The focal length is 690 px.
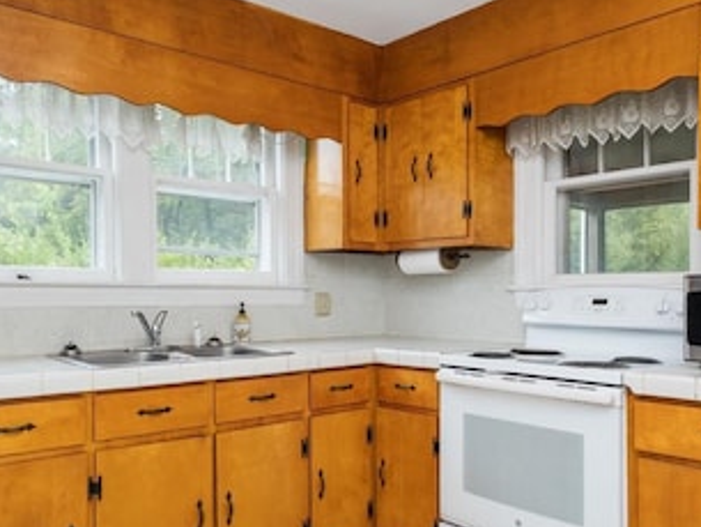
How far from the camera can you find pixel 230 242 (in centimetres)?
348

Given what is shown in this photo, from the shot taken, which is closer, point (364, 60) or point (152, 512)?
point (152, 512)

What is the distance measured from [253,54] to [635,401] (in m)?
2.19

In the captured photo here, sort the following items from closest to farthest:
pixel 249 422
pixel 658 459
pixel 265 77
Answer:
pixel 658 459 → pixel 249 422 → pixel 265 77

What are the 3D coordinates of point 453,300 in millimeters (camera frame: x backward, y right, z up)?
(-3629, 551, -202)

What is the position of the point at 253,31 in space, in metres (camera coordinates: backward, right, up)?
(-3.19, -0.44, 1.04)

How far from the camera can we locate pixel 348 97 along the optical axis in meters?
3.55

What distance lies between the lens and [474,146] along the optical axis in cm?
322

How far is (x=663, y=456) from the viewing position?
6.91ft

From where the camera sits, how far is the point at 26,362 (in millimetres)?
2552

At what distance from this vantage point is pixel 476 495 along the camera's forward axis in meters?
2.64

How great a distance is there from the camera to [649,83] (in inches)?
100

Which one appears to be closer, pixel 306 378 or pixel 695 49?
pixel 695 49

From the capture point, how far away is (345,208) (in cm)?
351

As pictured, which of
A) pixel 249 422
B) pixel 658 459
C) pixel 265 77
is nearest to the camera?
pixel 658 459

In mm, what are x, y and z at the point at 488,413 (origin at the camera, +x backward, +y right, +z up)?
(-2604, 533, -580)

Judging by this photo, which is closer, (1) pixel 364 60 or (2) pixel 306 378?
(2) pixel 306 378

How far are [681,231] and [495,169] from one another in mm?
902

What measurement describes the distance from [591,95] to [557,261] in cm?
79

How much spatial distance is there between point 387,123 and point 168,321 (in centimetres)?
151

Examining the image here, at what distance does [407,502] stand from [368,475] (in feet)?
0.77

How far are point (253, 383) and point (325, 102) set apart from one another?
1489 millimetres

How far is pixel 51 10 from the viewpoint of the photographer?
2621 mm
